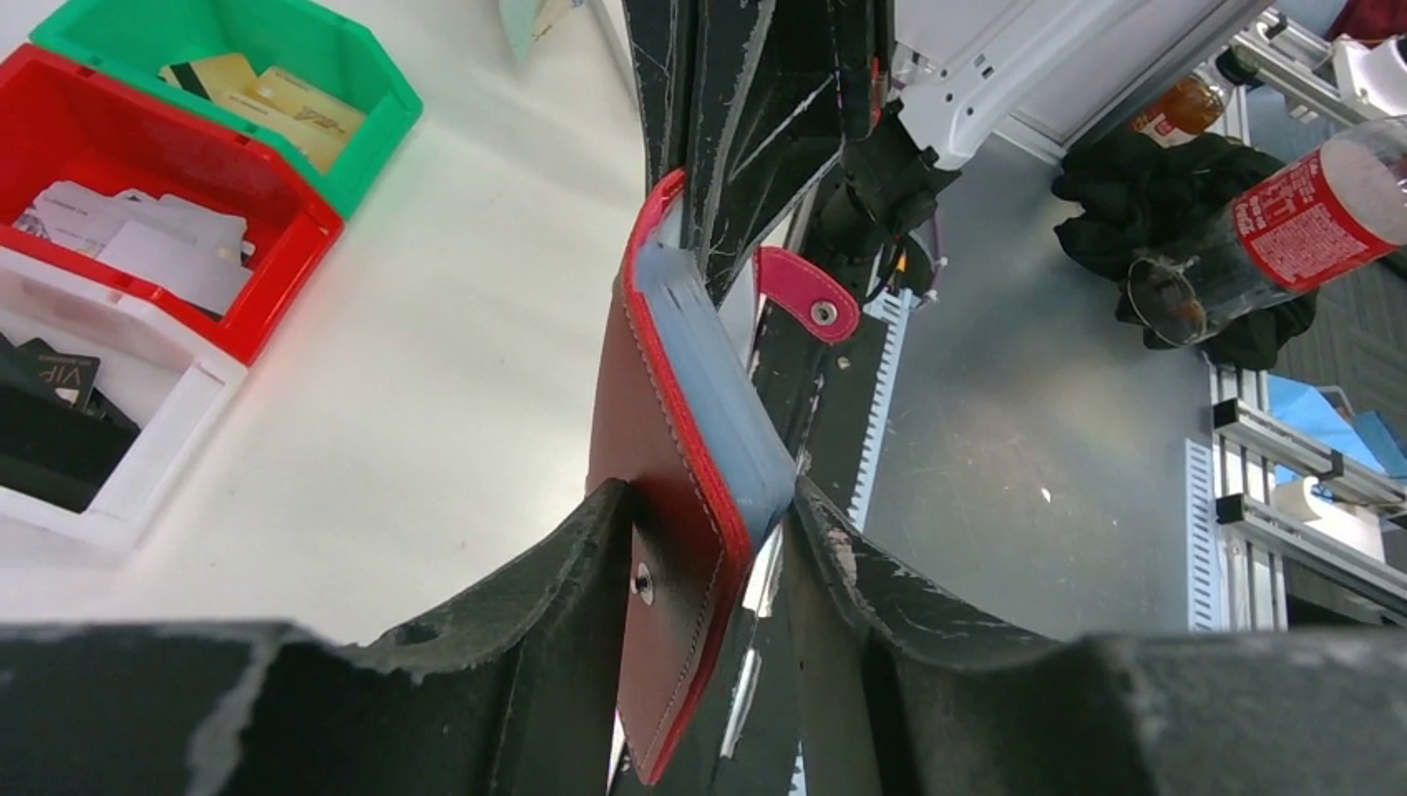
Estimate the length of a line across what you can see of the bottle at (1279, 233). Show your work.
Physical size ≈ 10.0 cm
Edges: (1255, 186), (1307, 288)
Size in pixels = √((1307 − 1255)² + (288 − 186)²) = 114 px
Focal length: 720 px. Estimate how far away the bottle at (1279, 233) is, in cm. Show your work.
Distance = focal length × physical size ÷ size in pixels = 720 × 10.0 ÷ 114 = 63.2 cm
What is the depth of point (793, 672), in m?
0.505
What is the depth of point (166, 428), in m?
0.396
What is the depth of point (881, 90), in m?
0.209
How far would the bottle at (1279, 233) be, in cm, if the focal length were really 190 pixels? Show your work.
Distance = focal length × physical size ÷ size in pixels = 190 × 10.0 ÷ 114 = 16.7 cm
